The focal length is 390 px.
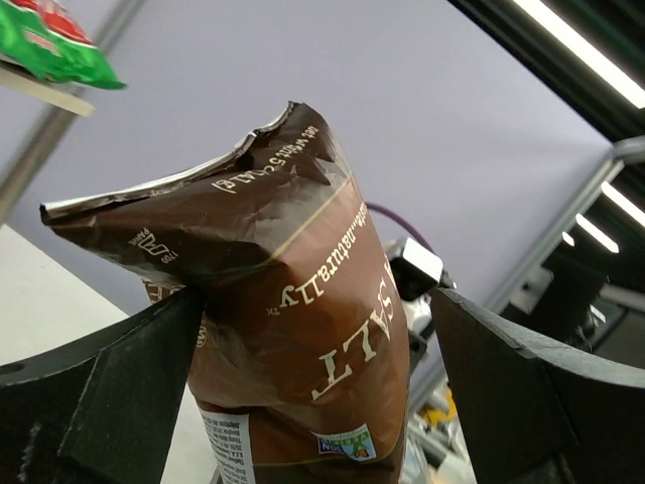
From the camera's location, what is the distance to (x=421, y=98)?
842mm

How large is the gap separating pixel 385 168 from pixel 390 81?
0.608 ft

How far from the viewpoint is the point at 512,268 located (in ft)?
2.968

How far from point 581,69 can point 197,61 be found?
2400 mm

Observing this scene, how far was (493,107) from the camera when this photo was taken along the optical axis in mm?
847

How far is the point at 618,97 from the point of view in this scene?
225.4 cm

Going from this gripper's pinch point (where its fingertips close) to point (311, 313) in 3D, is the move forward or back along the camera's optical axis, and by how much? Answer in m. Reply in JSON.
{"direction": "back", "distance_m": 0.019}

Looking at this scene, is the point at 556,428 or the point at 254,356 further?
the point at 254,356

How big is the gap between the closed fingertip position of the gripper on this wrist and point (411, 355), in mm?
173

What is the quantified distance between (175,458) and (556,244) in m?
0.873

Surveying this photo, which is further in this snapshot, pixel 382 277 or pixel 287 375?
pixel 382 277

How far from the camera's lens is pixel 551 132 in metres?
0.863

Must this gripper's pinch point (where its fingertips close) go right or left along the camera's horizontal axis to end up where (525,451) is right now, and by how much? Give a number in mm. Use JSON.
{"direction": "right", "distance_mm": 45}

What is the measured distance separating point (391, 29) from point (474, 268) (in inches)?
21.75

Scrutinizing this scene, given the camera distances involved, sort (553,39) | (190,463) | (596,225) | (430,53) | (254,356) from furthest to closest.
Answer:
(596,225) → (553,39) → (430,53) → (190,463) → (254,356)

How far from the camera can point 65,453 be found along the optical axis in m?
0.069

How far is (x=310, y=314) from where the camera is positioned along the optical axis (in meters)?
0.130

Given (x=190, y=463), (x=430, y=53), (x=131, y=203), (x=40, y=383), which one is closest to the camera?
(x=40, y=383)

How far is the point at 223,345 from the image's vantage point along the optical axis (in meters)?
0.141

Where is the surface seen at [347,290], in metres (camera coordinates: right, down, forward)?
(0.008, 0.016, 0.140)

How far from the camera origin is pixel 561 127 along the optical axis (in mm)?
863

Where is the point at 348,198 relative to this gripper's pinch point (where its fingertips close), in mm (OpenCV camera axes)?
(11, -38, 6)

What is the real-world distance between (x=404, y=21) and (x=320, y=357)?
871 millimetres

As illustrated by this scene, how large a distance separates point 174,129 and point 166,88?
0.294ft

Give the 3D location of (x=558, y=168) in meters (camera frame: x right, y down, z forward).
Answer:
(0.530, -0.173, 0.878)

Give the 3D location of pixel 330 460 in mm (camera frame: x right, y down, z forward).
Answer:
(3, 91, 166)

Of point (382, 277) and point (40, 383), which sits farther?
point (382, 277)
